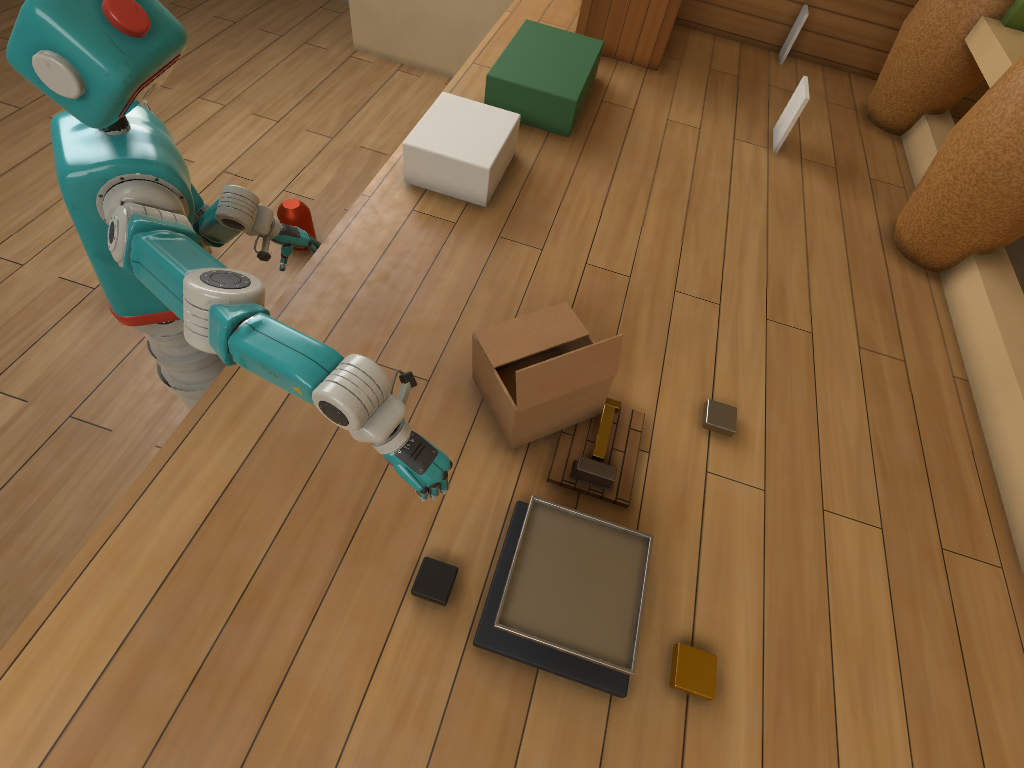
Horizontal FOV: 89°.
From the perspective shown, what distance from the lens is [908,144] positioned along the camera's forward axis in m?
1.435

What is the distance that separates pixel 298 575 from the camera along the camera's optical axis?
24.93 inches

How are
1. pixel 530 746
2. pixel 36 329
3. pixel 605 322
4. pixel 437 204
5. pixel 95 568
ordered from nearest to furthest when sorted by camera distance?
pixel 530 746
pixel 95 568
pixel 605 322
pixel 437 204
pixel 36 329

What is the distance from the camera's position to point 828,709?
62.9 cm

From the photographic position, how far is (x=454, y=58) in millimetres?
2850

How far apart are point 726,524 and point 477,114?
92.5 centimetres

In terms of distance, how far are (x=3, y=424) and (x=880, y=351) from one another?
2.251 metres

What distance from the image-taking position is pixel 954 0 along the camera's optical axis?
1227mm

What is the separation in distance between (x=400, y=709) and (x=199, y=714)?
0.208m

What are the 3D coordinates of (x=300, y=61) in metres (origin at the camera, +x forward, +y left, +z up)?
(2.822, 1.150, 1.754)

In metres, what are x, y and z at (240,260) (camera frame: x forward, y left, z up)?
(1.979, 1.035, 0.471)

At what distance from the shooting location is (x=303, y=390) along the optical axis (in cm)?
51.8

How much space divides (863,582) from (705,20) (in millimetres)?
1753

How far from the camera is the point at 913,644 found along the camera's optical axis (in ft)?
2.251

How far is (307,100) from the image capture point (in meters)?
2.626

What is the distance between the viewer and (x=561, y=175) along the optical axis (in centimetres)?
116.4

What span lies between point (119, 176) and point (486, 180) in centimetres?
58.5

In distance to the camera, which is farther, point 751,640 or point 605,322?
point 605,322

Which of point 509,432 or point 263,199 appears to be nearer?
point 509,432

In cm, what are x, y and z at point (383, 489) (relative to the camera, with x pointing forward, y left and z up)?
(70.7, 17.5, -14.4)

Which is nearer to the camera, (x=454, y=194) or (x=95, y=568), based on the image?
(x=95, y=568)

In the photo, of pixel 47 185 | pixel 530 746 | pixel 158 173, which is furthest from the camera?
pixel 47 185

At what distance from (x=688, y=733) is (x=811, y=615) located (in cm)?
23.6
